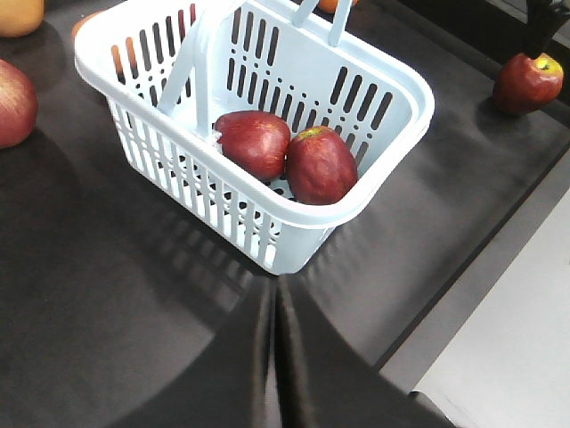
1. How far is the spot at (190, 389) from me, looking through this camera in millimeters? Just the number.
67
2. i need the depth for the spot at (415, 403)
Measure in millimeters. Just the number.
64
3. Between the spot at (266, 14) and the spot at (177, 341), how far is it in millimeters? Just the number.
316
